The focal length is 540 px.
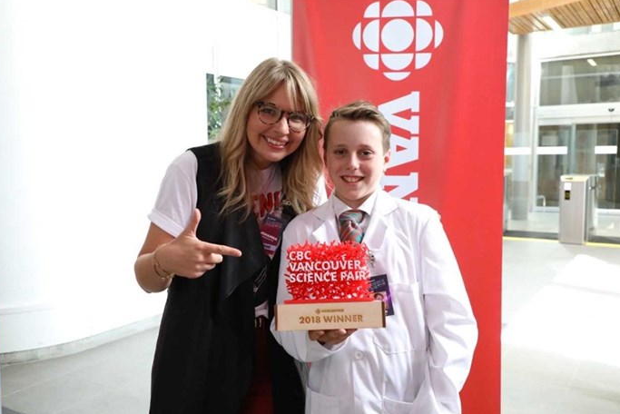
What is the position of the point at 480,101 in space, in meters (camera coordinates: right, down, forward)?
(0.77, -0.48, 2.45)

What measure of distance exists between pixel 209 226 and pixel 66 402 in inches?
106

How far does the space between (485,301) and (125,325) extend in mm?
3443

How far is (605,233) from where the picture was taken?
6.97 meters

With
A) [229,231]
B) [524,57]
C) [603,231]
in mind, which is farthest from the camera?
[524,57]

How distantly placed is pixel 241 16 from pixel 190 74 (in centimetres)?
203

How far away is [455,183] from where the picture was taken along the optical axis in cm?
251

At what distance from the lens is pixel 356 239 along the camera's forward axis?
1629 millimetres

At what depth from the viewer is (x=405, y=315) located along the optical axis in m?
1.58

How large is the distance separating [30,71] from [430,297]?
3823mm

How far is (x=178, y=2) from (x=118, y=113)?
1.36 metres

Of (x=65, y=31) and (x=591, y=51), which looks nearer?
(x=65, y=31)

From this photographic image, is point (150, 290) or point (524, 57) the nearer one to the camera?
point (150, 290)

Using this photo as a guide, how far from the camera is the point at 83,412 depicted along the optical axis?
3552 millimetres

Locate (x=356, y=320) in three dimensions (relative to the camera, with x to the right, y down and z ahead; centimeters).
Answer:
(12, 28, 136)

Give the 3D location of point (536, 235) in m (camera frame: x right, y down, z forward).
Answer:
(3.89, 0.49, 9.35)

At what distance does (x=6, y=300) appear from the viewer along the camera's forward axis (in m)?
4.28

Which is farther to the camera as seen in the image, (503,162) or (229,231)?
(503,162)

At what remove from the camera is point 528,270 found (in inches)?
279

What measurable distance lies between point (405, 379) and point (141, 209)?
3827 millimetres

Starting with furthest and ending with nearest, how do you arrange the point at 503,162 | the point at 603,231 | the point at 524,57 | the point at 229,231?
the point at 524,57 → the point at 603,231 → the point at 503,162 → the point at 229,231

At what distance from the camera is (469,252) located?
2.52 m

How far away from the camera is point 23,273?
170 inches
